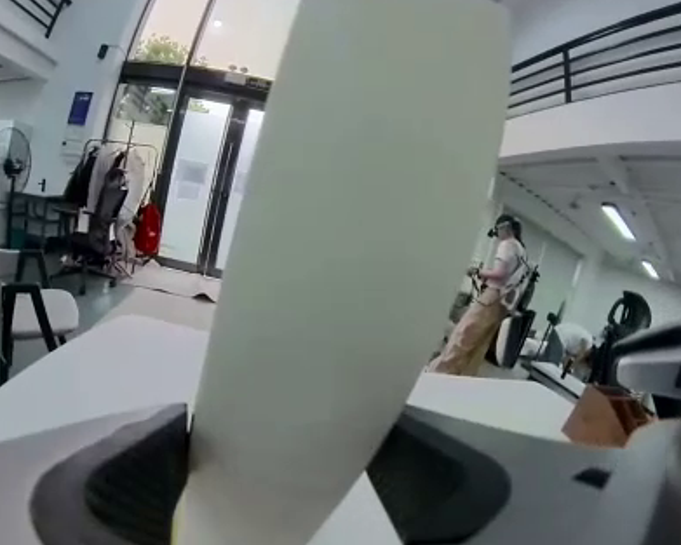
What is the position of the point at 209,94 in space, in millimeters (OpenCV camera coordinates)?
(-1529, -2296, 2654)

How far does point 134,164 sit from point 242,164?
51.50 inches

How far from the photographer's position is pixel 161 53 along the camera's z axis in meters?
2.29

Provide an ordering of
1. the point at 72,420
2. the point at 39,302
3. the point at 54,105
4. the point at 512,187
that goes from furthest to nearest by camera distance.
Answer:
the point at 512,187
the point at 54,105
the point at 39,302
the point at 72,420

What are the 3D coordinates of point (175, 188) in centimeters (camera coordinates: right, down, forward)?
(-203.4, -109.2, 277.1)

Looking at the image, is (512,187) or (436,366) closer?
(436,366)

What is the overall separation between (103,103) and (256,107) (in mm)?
1988

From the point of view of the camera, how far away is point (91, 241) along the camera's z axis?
1.57 metres

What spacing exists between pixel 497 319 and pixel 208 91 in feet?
13.16

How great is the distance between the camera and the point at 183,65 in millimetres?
2410

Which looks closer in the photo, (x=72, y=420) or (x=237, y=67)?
(x=72, y=420)

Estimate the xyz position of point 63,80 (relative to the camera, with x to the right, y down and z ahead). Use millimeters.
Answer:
(-3275, -2549, 1659)

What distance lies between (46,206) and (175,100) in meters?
2.09

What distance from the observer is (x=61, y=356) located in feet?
0.71

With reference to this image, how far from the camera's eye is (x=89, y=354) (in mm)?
251

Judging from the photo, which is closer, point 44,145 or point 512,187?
point 44,145

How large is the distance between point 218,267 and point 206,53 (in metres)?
2.91

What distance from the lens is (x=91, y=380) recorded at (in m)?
0.21

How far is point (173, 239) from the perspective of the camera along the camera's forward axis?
289.3 centimetres

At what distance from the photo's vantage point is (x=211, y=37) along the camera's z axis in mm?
2474

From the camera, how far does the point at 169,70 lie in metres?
2.35

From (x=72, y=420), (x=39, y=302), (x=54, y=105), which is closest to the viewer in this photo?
(x=72, y=420)

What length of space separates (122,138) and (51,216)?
1.38m
